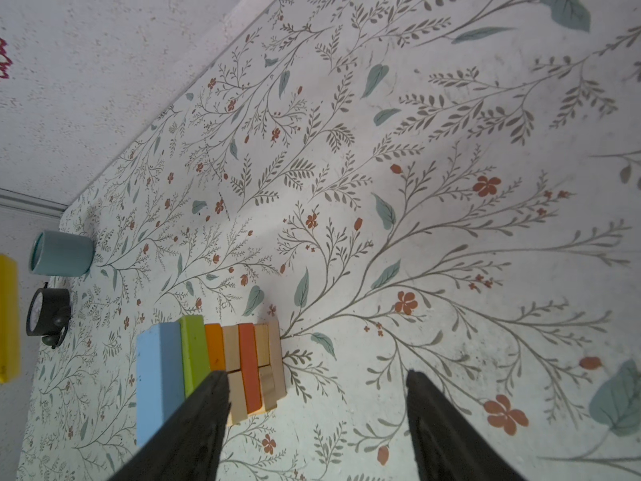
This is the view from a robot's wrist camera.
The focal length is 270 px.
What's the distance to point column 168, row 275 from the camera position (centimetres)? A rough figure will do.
36 cm
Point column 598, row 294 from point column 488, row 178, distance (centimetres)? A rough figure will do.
8 cm
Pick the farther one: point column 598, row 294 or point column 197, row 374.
point column 197, row 374
